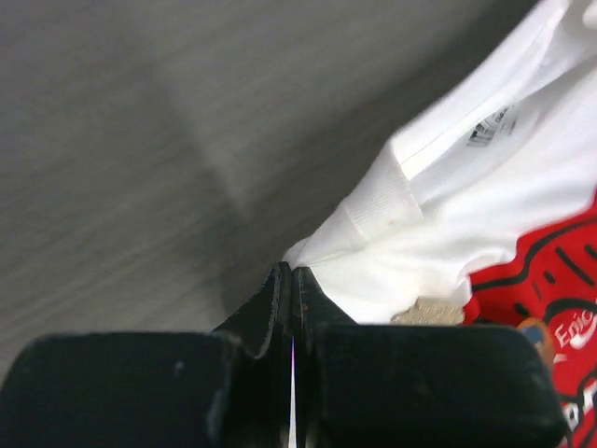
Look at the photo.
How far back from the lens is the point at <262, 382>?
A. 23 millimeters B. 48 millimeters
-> B
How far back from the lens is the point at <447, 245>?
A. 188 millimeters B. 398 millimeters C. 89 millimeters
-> A
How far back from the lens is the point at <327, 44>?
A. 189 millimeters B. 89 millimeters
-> A
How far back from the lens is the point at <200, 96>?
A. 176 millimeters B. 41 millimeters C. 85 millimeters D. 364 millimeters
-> A
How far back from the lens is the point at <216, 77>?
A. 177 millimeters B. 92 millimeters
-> A
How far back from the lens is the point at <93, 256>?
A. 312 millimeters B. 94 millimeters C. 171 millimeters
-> C
